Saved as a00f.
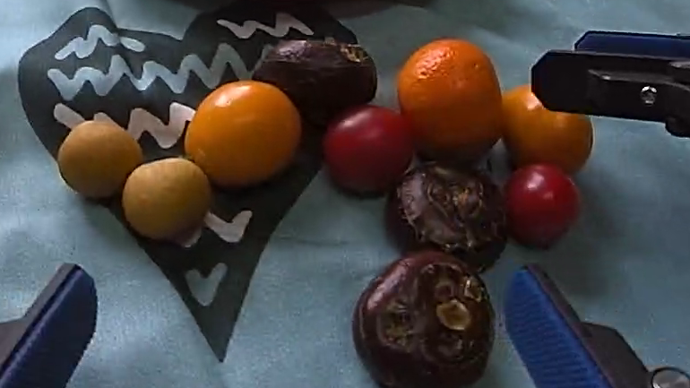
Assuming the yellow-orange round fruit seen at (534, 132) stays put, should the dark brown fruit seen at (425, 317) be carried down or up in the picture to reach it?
up
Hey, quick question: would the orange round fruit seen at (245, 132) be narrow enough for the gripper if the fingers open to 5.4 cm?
yes
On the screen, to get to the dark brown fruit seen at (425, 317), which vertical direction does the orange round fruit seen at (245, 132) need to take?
down
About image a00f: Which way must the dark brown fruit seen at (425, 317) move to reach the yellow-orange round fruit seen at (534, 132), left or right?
right
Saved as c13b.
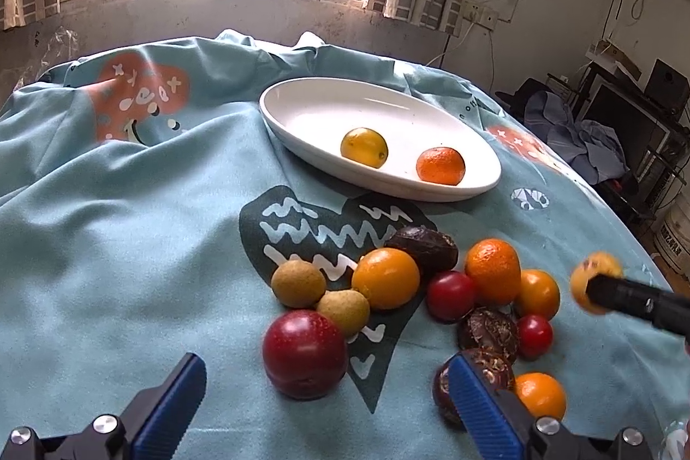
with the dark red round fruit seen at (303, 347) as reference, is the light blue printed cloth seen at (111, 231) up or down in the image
up
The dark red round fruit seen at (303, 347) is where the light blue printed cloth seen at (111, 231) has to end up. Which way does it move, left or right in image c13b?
right
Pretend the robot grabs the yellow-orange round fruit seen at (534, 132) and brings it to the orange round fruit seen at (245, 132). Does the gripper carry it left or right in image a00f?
left
